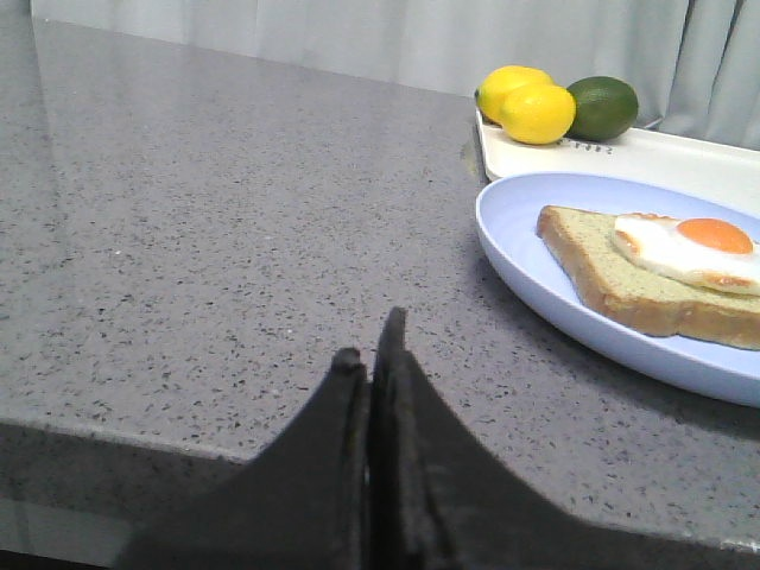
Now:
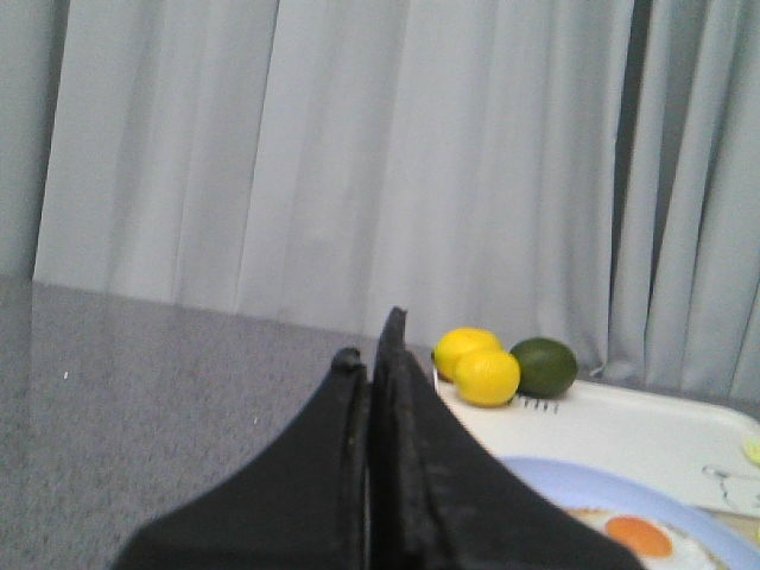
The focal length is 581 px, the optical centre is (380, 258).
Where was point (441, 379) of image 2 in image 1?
[485, 122]
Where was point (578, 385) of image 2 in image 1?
[634, 132]
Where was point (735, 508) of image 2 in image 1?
out of view
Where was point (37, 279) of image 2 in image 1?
[36, 14]
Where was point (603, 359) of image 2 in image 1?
[662, 111]
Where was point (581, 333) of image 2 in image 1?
[641, 82]
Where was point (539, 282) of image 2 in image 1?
[602, 20]
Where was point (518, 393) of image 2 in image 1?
[568, 135]
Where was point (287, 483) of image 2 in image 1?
on the gripper
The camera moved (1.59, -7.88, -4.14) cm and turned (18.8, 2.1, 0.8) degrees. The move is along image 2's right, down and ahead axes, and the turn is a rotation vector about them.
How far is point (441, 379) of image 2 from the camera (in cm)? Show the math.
In image 1: (485, 122)
Lens distortion: small
Corrected for the turn = (485, 122) rotated by (-18.8, -2.1, -0.8) degrees = (460, 314)
Parallax in y = 314 - 379 = -65 px
Pixels from centre = 314 - 258 = 56 px
Depth = (focal length * move down - pixels from centre * move ahead) / parallax = (581 * (-7.88) - 56 * (-4.14)) / (-65) = (-4578.28 - (-231.84)) / (-65) = -4346.44 / (-65) = 66.9 cm
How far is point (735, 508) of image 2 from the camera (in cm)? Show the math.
In image 1: out of view, so can't triangulate
Depth: about 48.2 cm
